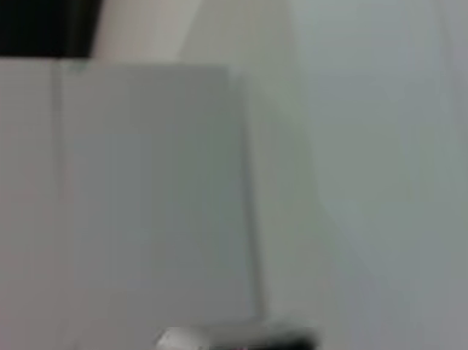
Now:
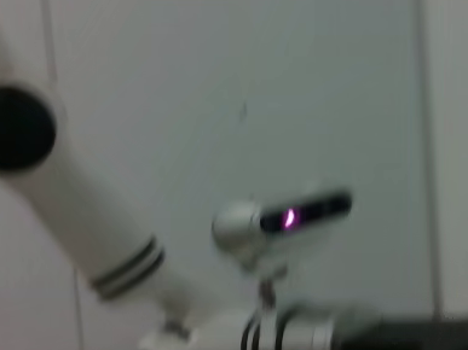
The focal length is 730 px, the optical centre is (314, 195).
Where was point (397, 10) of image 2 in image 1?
[226, 257]
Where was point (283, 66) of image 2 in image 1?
[108, 317]
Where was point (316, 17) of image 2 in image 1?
[144, 266]
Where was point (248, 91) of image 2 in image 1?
[68, 344]
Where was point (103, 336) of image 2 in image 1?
out of view
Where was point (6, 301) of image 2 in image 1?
out of view
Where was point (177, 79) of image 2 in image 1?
out of view
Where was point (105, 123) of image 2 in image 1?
out of view
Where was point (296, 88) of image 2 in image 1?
[122, 339]
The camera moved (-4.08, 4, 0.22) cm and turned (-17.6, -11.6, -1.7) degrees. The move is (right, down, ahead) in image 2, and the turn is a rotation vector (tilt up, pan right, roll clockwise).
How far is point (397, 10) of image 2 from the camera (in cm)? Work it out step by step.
In image 1: (226, 257)
Lens distortion: small
Without the rotation = (226, 257) rotated by (17.6, 11.6, 1.7) degrees = (377, 29)
Shift in x = 377 - 397 = -20 px
Pixels from centre = 377 - 314 = 63 px
Depth = (focal length · move right - pixels from centre · move ahead) / shift = (730 · (-4.08) - 63 · 0.22) / (-20) = (-2978.4 - 13.86) / (-20) = -2992.26 / (-20) = 149.6 cm
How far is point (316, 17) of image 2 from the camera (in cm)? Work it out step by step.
In image 1: (144, 266)
Lens distortion: small
Without the rotation = (144, 266) rotated by (17.6, 11.6, 1.7) degrees = (296, 37)
Shift in x = 296 - 316 = -20 px
Pixels from centre = 296 - 314 = -18 px
Depth = (focal length · move right - pixels from centre · move ahead) / shift = (730 · (-4.08) - (-18) · 0.22) / (-20) = (-2978.4 - (-3.96)) / (-20) = -2974.44 / (-20) = 148.7 cm
